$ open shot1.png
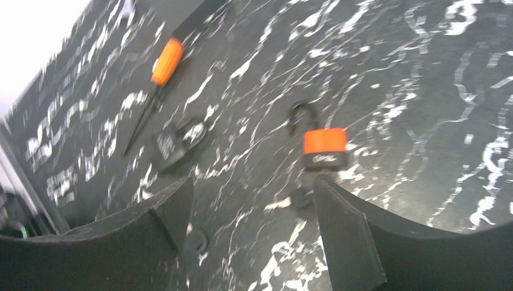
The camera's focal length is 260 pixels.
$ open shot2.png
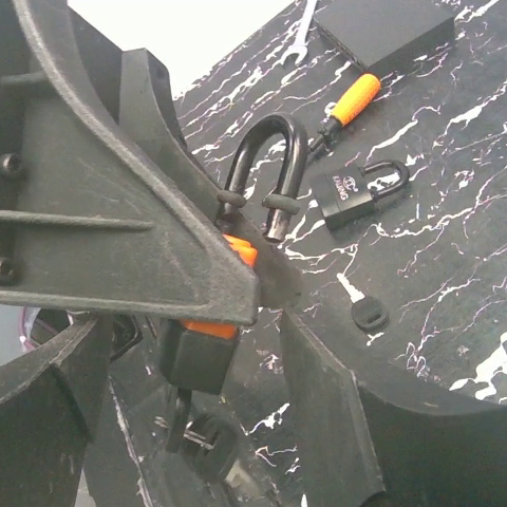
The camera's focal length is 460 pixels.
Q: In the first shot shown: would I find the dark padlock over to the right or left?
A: Left
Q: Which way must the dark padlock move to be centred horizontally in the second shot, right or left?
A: Left
